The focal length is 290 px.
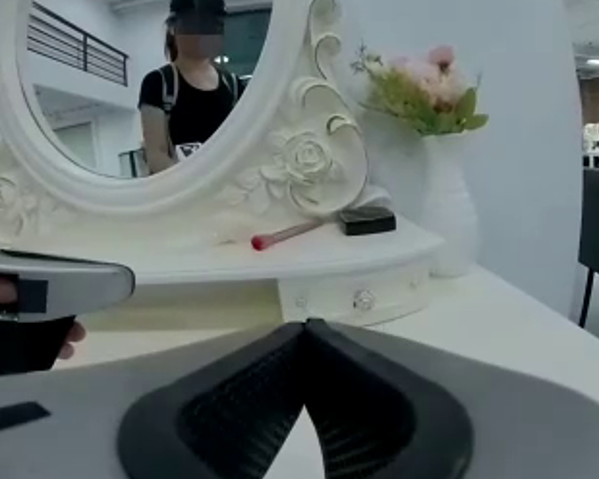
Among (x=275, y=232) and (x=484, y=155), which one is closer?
(x=275, y=232)

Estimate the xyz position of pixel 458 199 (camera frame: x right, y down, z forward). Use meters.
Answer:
(0.217, -0.048, 0.367)

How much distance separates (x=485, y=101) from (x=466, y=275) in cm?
29.9

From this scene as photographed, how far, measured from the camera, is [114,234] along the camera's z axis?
15.31 inches

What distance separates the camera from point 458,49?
14.92 inches

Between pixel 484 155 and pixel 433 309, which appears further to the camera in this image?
pixel 484 155

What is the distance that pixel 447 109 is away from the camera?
1.070 feet

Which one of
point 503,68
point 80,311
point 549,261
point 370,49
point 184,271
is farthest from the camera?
point 549,261

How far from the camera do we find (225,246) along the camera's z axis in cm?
36.0

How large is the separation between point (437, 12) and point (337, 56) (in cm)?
21.5

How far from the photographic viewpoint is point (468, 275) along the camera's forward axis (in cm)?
39.2

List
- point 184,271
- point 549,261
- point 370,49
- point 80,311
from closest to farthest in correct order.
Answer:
point 80,311, point 184,271, point 370,49, point 549,261

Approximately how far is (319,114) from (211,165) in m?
0.159

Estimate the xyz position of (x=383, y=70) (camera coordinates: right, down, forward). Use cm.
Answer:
(11.7, -22.8, 34.6)

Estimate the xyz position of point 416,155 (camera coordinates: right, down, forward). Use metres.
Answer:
(0.194, -0.134, 0.447)

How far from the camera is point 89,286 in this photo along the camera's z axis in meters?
0.159

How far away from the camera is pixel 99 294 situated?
0.165 m

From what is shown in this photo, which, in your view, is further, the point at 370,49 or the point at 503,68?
the point at 503,68

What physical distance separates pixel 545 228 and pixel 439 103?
0.418m

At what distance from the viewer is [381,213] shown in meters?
0.359

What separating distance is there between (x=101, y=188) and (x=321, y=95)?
33.2 cm

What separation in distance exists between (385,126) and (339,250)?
0.243 metres

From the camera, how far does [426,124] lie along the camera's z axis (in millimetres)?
347
